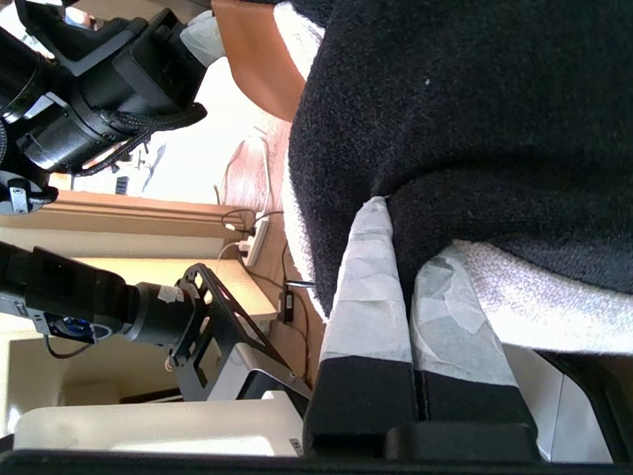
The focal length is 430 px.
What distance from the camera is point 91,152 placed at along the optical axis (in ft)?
1.176

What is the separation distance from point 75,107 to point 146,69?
0.233 ft

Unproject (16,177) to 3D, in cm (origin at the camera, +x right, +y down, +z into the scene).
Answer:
(-24.0, -4.8, 36.9)

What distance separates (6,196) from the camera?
0.377 metres

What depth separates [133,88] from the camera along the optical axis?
31.5 cm

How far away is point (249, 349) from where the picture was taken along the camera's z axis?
671 mm

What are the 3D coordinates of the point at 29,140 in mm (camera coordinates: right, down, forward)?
(-221, -75, 354)

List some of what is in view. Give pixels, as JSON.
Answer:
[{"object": "power strip", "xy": [256, 241]}]

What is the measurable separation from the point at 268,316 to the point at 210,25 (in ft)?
4.217

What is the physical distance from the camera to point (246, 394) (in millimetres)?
628

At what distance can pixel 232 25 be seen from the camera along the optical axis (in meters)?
0.291

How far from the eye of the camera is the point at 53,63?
333 millimetres

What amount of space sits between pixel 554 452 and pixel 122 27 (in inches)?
22.22

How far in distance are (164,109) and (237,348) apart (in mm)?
437

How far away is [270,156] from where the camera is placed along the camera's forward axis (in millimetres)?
1633
